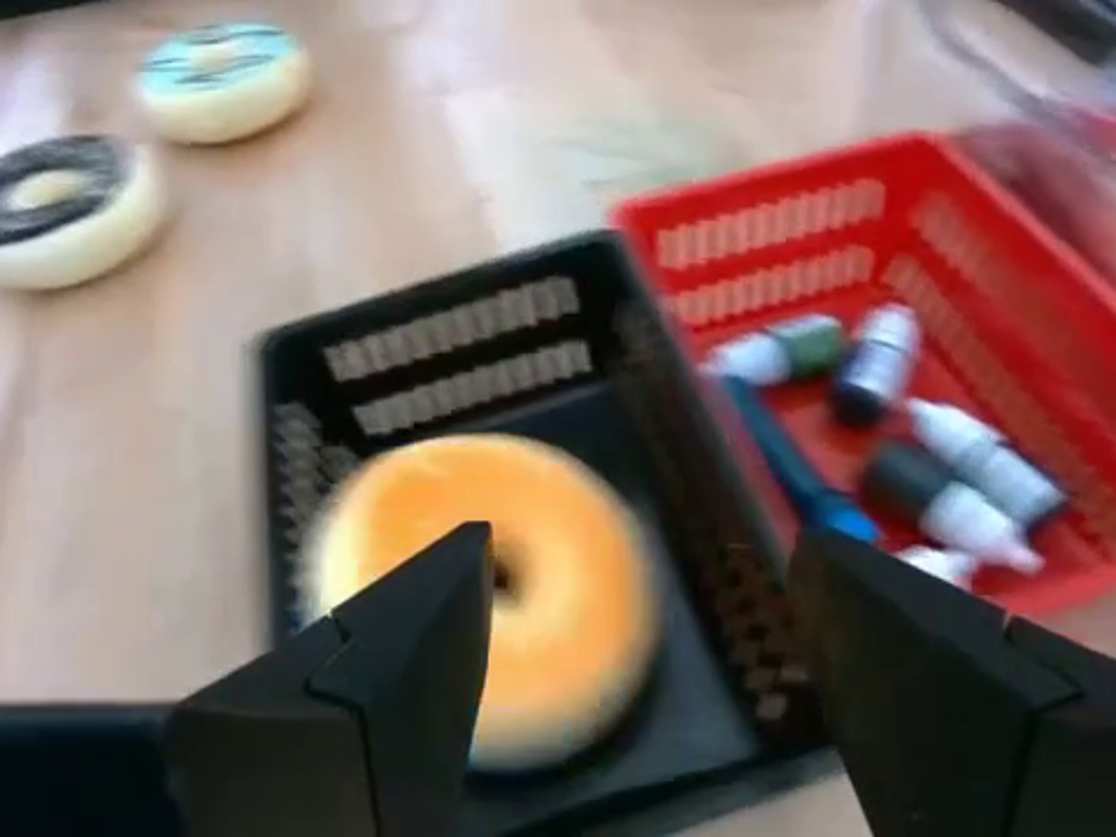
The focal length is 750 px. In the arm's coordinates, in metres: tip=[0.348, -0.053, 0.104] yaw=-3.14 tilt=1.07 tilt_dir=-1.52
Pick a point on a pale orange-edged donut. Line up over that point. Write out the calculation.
Pale orange-edged donut: at (575, 626)
Where the gripper would land: (647, 762)
Gap right in the image ≈ -0.015 m
Gap up in the image ≈ 0.022 m
Image right, in the arm's axes = (cos(yaw), sin(yaw)) = (cos(-3.14), sin(-3.14)) = (-1.000, -0.002)
Image up, in the arm's axes = (-sin(yaw), cos(yaw)) = (0.002, -1.000)
Move = gap right × image right + gap up × image up = -0.015 × (-1.000, -0.002) + 0.022 × (0.002, -1.000) = (0.015, -0.022) m
New position = tip + move = (0.348, -0.053) + (0.015, -0.022) = (0.363, -0.075) m
Length of the move = √(0.015² + (-0.022)²) = 0.027 m
Lined up already (within 0.02 m)? 0.027 ≥ 0.02, so no
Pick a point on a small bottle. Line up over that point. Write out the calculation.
Small bottle: at (870, 382)
Where the gripper would land: (647, 762)
Gap right in the image ≈ 0.077 m
Gap up in the image ≈ 0.104 m
Image right, in the arm's axes = (cos(yaw), sin(yaw)) = (cos(-3.14), sin(-3.14)) = (-1.000, -0.002)
Image up, in the arm's axes = (-sin(yaw), cos(yaw)) = (0.002, -1.000)
Move = gap right × image right + gap up × image up = 0.077 × (-1.000, -0.002) + 0.104 × (0.002, -1.000) = (-0.077, -0.104) m
New position = tip + move = (0.348, -0.053) + (-0.077, -0.104) = (0.271, -0.157) m
Length of the move = √((-0.077)² + (-0.104)²) = 0.129 m
Lined up already (within 0.02 m)? 0.129 ≥ 0.02, so no
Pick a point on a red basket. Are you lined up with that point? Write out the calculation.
Red basket: at (833, 233)
Where the gripper would land: (647, 762)
Gap right in the image ≈ 0.076 m
Gap up in the image ≈ 0.161 m
Image right, in the arm's axes = (cos(yaw), sin(yaw)) = (cos(-3.14), sin(-3.14)) = (-1.000, -0.002)
Image up, in the arm's axes = (-sin(yaw), cos(yaw)) = (0.002, -1.000)
Move = gap right × image right + gap up × image up = 0.076 × (-1.000, -0.002) + 0.161 × (0.002, -1.000) = (-0.076, -0.161) m
New position = tip + move = (0.348, -0.053) + (-0.076, -0.161) = (0.272, -0.214) m
Length of the move = √((-0.076)² + (-0.161)²) = 0.178 m
Lined up (within 0.02 m)? 0.178 ≥ 0.02, so no
